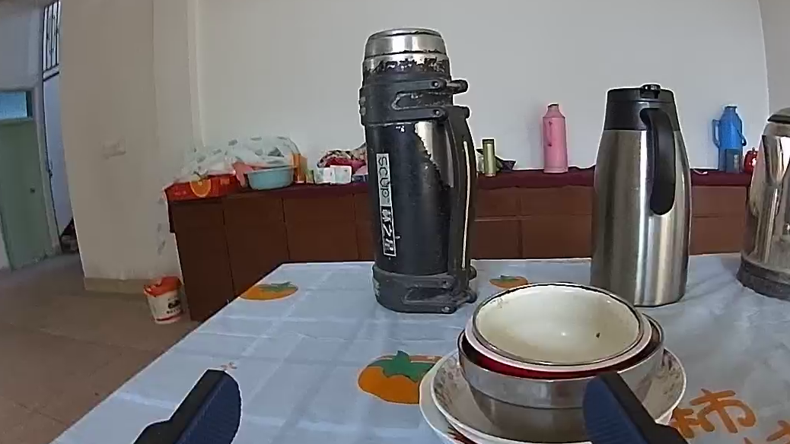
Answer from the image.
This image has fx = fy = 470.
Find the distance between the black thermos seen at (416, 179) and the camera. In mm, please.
519 millimeters
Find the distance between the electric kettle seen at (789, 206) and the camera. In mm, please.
460 millimeters
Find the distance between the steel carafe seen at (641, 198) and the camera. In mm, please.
490 millimeters
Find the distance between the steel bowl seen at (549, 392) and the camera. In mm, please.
225 millimeters
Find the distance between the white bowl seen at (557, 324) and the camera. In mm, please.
309 millimeters
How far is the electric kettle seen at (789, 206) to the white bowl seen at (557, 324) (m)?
0.435 meters
